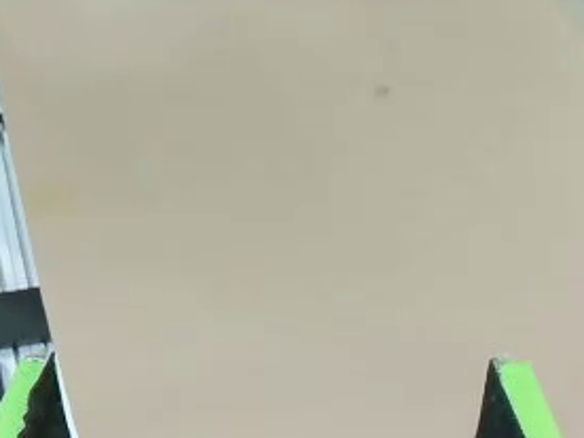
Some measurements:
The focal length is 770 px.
### Tell me if the spot at column 504, row 233 is beyond 40 cm from the camera.
1. No
2. Yes
2

### Quick sanity check: the spot at column 477, row 176 more than 80 cm out from the camera?
1. No
2. Yes
1

### Depth to the spot at column 208, row 314, please.
1. 168 cm
2. 101 cm
3. 60 cm
3

### How far does the camera sit from the spot at column 360, row 117?
1. 121 cm
2. 71 cm
2

